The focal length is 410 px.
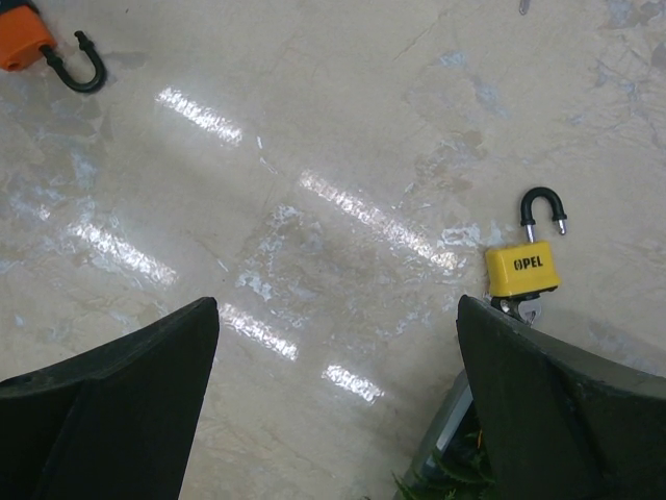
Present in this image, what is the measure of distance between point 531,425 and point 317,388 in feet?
0.828

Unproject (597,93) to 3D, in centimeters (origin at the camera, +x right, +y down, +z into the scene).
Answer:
(20.1, -12.8, 31.7)

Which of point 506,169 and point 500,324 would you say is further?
point 506,169

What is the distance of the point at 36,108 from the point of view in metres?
0.309

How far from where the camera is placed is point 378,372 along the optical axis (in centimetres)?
32.7

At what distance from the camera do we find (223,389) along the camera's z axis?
325 mm

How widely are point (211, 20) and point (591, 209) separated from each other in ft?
1.082

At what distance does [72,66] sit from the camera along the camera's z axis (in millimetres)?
308

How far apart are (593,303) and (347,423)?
221 mm

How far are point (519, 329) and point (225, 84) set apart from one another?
11.28 inches

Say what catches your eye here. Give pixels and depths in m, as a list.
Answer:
- orange padlock (21,43): 0.287 m
- yellow padlock (520,269): 0.296 m

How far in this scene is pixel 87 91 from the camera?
30.5 centimetres

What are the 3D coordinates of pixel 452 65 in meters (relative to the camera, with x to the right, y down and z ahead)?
(0.085, -0.147, 0.313)

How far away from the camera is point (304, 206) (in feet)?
1.042

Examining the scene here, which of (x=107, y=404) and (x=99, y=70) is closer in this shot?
(x=107, y=404)

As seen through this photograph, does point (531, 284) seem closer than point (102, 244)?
Yes

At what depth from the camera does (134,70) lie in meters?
0.309

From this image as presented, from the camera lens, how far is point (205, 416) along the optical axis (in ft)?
1.071
